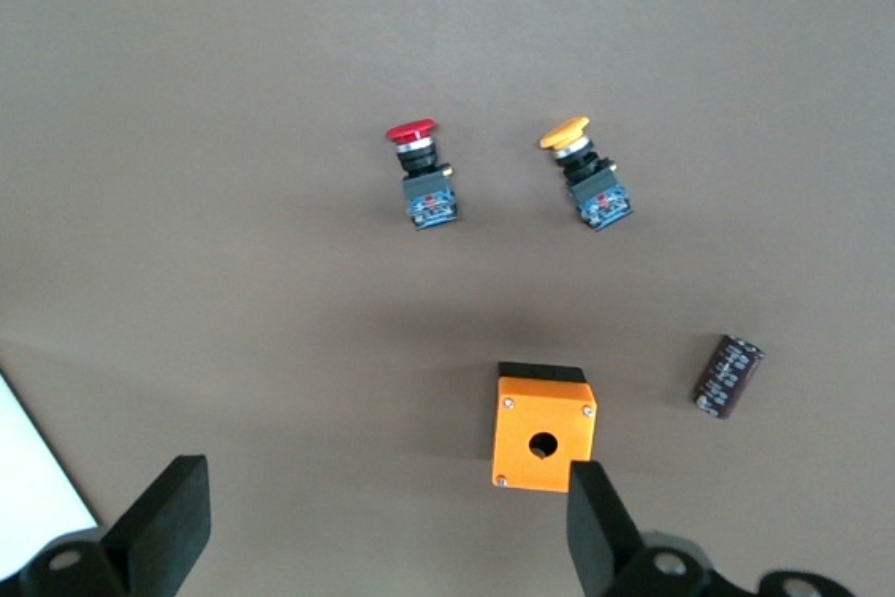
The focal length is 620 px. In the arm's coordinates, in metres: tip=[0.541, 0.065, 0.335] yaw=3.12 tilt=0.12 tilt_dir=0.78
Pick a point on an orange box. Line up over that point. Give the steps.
Orange box: at (545, 425)
Going straight down, the gripper lands at: (451, 242)
Error right in the image ≈ 0.073 m
Error up in the image ≈ -0.128 m
Image right, in the arm's axes = (cos(yaw), sin(yaw)) = (cos(3.12), sin(3.12)) = (-1.000, 0.022)
Image up, in the arm's axes = (-sin(yaw), cos(yaw)) = (-0.022, -1.000)
Move = error right × image right + error up × image up = 0.073 × (-1.000, 0.022) + (-0.128) × (-0.022, -1.000) = (-0.070, 0.130) m
New position = tip + move = (0.541, 0.065) + (-0.070, 0.130) = (0.471, 0.195) m
Distance to move = √((-0.070)² + 0.130²) = 0.148 m
Lined up before moving (within 0.02 m)? 0.148 ≥ 0.02, so no
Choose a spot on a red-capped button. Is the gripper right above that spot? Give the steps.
Red-capped button: at (415, 130)
Going straight down, the gripper lands at: (451, 242)
Error right in the image ≈ -0.025 m
Error up in the image ≈ 0.088 m
Image right, in the arm's axes = (cos(yaw), sin(yaw)) = (cos(3.12), sin(3.12)) = (-1.000, 0.022)
Image up, in the arm's axes = (-sin(yaw), cos(yaw)) = (-0.022, -1.000)
Move = error right × image right + error up × image up = -0.025 × (-1.000, 0.022) + 0.088 × (-0.022, -1.000) = (0.023, -0.089) m
New position = tip + move = (0.541, 0.065) + (0.023, -0.089) = (0.564, -0.024) m
Distance to move = √(0.023² + (-0.089)²) = 0.092 m
Lined up (within 0.02 m)? 0.092 ≥ 0.02, so no
